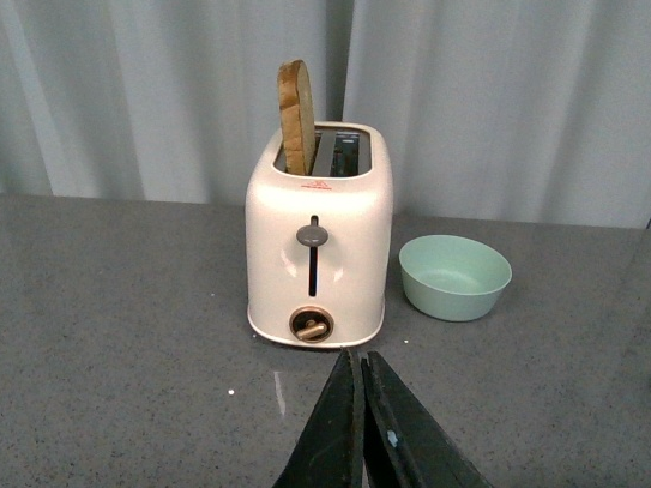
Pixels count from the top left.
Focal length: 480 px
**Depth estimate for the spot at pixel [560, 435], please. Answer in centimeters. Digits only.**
37.6

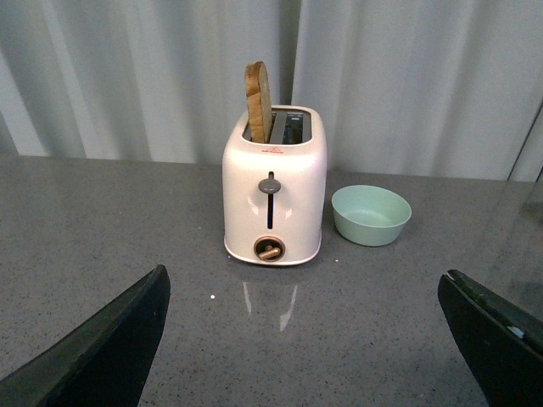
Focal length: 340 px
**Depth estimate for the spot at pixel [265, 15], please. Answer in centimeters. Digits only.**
56.4

